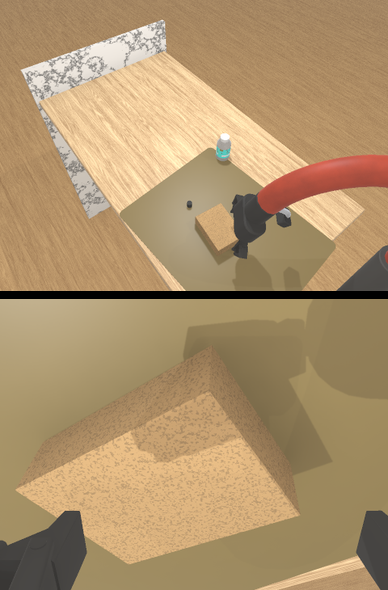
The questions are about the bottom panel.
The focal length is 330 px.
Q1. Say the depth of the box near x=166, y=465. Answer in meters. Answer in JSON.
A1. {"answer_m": 0.150}

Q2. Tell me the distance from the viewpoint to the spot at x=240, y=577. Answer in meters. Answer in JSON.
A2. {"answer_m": 0.302}

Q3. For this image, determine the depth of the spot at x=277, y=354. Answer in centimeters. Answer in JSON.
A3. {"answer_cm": 15.0}

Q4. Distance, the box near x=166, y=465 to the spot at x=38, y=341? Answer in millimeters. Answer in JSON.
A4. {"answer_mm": 83}

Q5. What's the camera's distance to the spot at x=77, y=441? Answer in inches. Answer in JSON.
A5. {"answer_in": 6.5}

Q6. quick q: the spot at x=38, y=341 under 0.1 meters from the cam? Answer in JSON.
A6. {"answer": false}

